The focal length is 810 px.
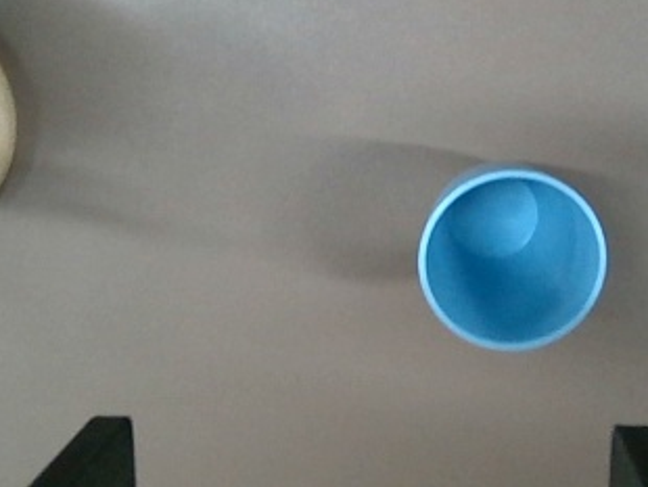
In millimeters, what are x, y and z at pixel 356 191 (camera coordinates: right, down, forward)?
(19, -29, 448)

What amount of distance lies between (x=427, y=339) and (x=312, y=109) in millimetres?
145

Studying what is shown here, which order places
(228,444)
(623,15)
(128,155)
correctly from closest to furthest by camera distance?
(623,15) < (128,155) < (228,444)

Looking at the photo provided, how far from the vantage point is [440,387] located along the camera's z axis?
47.0cm

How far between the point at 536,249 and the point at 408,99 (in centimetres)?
10.6

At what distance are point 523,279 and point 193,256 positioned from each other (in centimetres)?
18.4

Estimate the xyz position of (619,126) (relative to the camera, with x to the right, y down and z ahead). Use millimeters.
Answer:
(160, -63, 421)

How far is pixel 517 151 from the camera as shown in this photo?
0.43 metres

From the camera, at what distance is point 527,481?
1.563ft

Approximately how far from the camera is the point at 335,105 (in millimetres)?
438

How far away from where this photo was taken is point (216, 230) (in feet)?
1.52

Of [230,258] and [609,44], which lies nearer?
[609,44]

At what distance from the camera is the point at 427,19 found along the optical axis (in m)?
0.42

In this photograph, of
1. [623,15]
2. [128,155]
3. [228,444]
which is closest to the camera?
[623,15]

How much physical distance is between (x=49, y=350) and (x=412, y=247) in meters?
0.22

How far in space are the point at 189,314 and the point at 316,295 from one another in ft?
0.24

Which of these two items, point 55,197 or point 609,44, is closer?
point 609,44

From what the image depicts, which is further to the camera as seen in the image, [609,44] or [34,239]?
[34,239]

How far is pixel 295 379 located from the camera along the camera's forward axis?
0.48m

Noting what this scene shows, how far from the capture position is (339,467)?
0.49m

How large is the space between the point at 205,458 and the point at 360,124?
0.22 metres

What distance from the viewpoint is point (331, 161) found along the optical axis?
1.464 ft

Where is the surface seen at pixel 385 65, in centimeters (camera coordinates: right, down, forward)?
(3.3, -9.6, 43.0)
